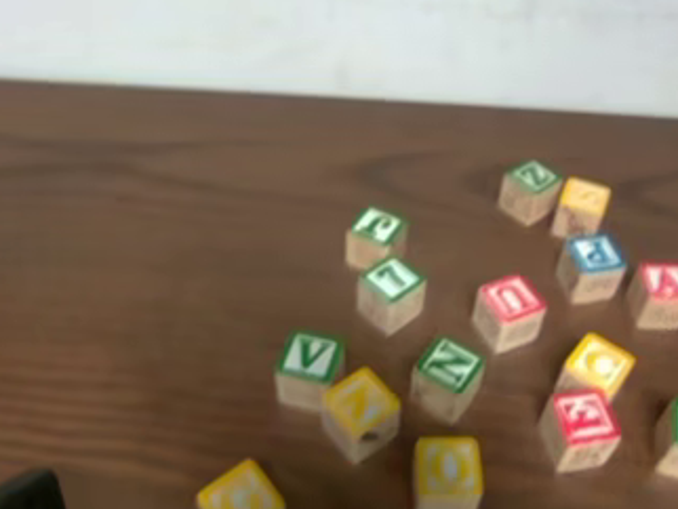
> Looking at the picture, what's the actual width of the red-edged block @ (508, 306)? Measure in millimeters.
roughly 43 mm
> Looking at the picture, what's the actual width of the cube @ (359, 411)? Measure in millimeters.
roughly 39 mm
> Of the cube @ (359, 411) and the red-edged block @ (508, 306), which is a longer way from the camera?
The red-edged block sits farther back.
